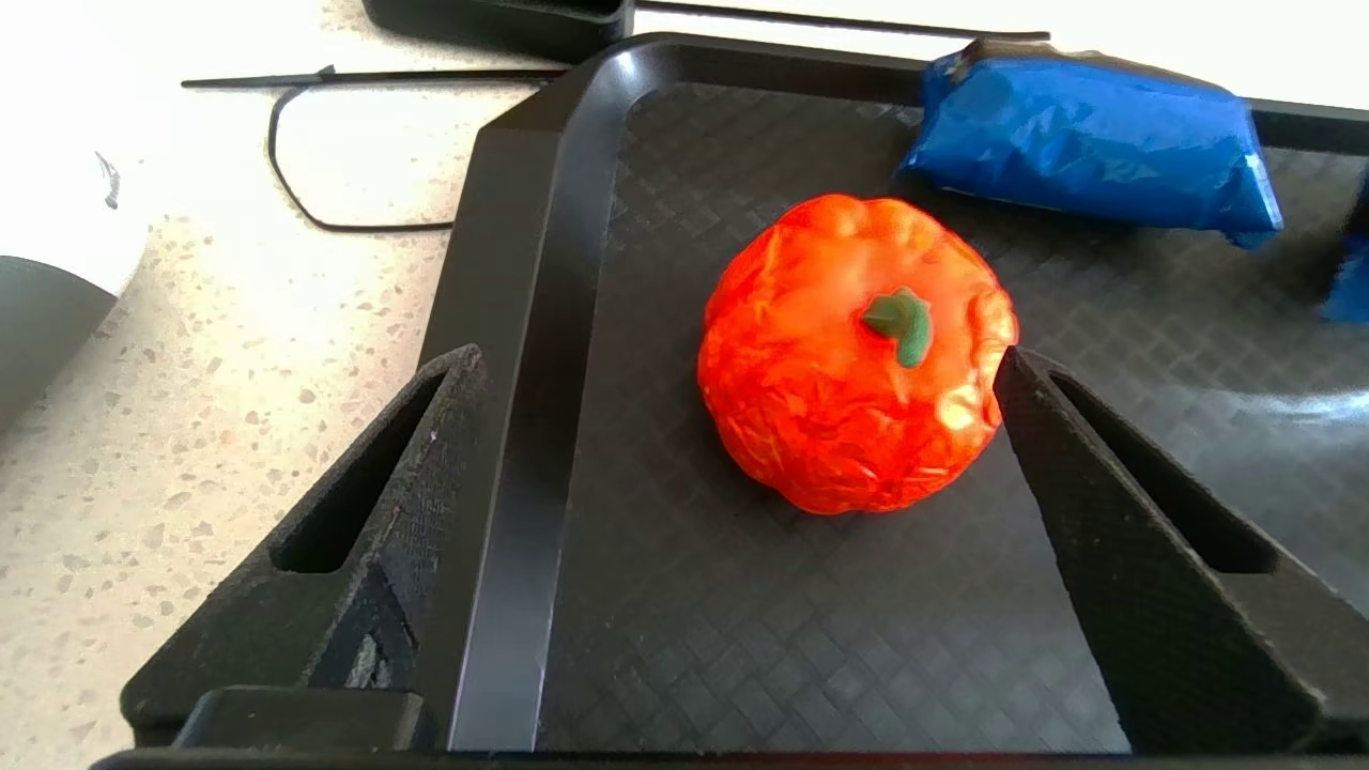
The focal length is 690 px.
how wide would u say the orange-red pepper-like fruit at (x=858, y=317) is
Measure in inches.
roughly 3.1 inches
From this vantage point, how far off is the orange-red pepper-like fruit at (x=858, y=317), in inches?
About 6.2 inches.
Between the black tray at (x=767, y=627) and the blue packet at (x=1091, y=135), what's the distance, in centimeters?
My estimate is 17.9 centimeters.
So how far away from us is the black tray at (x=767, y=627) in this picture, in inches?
7.1 inches or so.
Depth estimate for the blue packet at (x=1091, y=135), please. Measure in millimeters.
Roughly 213 millimeters.
